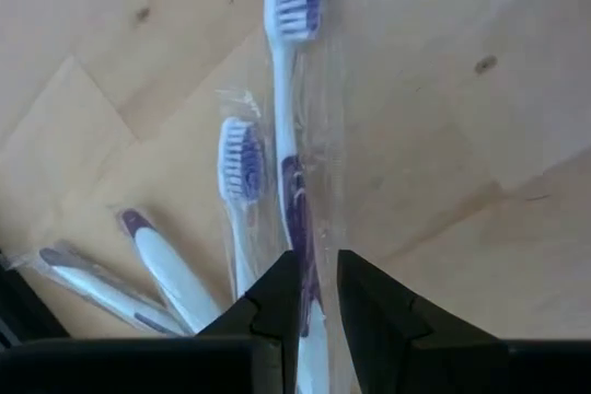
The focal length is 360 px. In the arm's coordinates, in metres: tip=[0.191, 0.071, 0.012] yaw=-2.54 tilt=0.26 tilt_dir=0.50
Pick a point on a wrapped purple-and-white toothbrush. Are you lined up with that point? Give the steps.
Wrapped purple-and-white toothbrush: pixel (293, 142)
Going straight down, the gripper lands at: (325, 236)
Error right in the picture: about -0.012 m
Error up in the picture: about 0.034 m
Picture right, in the arm's axes = (cos(yaw), sin(yaw)) = (cos(-2.54), sin(-2.54)) = (-0.824, -0.566)
Picture up, in the arm's axes = (-sin(yaw), cos(yaw)) = (0.566, -0.824)
Move = error right * picture right + error up * picture up = -0.012 * (-0.824, -0.566) + 0.034 * (0.566, -0.824) = (0.029, -0.021) m
Target = tip + move = (0.191, 0.071) + (0.029, -0.021) = (0.220, 0.050) m
Length of the move = sqrt(0.029^2 + (-0.021)^2) = 0.036 m
Lined up (within 0.02 m)? 0.036 >= 0.02, so no
